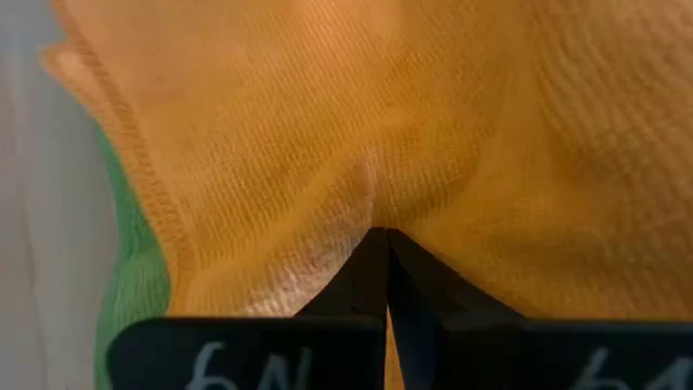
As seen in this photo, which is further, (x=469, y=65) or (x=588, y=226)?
(x=469, y=65)

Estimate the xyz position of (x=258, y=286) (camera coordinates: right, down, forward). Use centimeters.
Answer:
(-2.7, 2.8, 10.8)

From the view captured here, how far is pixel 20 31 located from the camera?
0.488ft

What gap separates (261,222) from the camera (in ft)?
0.38

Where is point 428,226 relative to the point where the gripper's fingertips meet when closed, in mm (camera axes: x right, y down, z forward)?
(15, -9, 2)

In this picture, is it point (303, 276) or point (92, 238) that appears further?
point (92, 238)

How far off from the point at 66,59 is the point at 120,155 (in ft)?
0.14

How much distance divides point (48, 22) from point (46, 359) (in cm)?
14.0

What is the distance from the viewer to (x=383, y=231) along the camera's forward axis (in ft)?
0.35

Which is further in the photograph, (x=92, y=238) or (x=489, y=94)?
(x=92, y=238)

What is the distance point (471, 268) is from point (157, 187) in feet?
0.35

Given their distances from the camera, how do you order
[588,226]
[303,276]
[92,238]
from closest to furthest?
[588,226]
[303,276]
[92,238]

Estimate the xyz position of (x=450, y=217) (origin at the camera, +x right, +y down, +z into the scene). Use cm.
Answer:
(3.3, 0.7, 10.9)

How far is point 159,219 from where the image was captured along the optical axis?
0.395 ft

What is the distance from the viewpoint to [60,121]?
146mm

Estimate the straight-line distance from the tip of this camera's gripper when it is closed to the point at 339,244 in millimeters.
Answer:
13

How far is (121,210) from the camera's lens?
0.14 m

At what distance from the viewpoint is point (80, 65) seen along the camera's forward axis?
0.13 m

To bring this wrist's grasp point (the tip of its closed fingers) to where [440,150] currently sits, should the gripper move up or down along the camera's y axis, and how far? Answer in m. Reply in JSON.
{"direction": "up", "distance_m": 0.033}

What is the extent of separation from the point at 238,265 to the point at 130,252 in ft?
0.17

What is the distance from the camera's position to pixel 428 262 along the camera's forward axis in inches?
3.24

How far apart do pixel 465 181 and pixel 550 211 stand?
26mm

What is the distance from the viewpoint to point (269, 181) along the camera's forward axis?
118mm

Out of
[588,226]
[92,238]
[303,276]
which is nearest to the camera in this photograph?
[588,226]

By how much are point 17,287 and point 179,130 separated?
0.299ft

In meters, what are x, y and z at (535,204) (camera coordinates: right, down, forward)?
(0.053, 0.002, 0.097)

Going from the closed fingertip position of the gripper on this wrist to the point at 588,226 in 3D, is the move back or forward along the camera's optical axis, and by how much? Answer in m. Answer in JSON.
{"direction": "back", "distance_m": 0.021}
